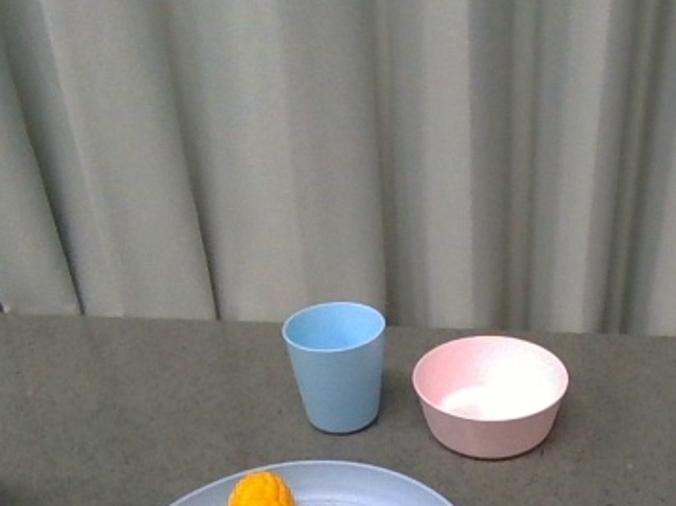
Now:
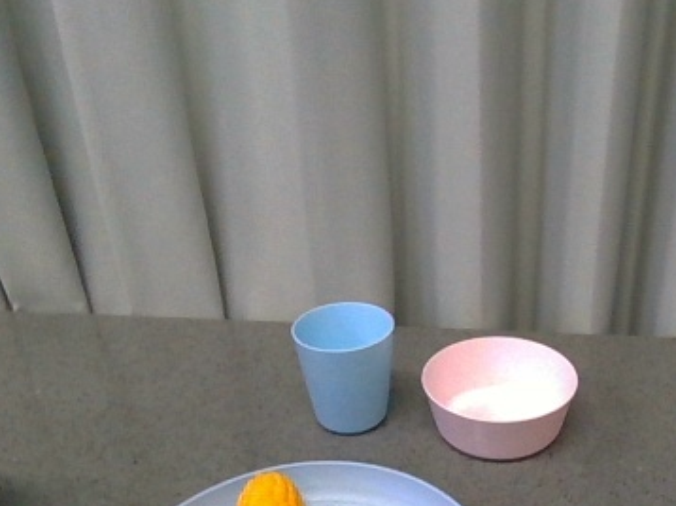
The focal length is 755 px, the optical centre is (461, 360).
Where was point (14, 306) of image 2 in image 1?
[5, 308]
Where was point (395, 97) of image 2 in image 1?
[385, 97]
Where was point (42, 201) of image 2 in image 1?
[33, 202]
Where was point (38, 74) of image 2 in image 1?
[28, 76]
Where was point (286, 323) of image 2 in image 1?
[277, 324]
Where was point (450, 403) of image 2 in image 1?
[441, 402]
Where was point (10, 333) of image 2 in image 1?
[1, 335]
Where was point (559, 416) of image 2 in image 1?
[550, 414]
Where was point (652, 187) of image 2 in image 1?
[642, 187]
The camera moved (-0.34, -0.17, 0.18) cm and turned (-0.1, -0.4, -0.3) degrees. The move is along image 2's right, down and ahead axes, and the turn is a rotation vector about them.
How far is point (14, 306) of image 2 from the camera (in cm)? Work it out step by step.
Match in image 1: (5, 308)
Lens distortion: small
Corrected for the turn = (5, 308) rotated by (0.1, 0.4, 0.3) degrees = (12, 305)
Parallax in x = 12 - 14 = -2 px, too small to triangulate
Depth by eye ≈ 77.8 cm
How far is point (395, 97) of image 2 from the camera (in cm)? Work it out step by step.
Match in image 1: (385, 97)
Lens distortion: small
Corrected for the turn = (385, 97) rotated by (0.1, 0.4, 0.3) degrees = (392, 95)
Parallax in x = 392 - 395 = -3 px, too small to triangulate
Depth by eye ≈ 66.5 cm
